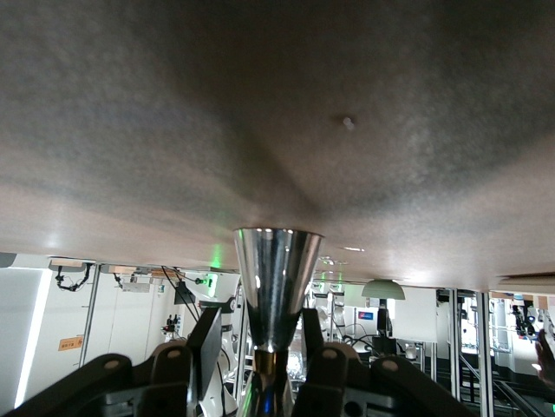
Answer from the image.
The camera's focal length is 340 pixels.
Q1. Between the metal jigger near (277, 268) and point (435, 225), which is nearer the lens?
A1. point (435, 225)

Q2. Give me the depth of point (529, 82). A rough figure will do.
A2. around 3 cm

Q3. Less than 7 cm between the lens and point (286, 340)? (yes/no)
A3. no

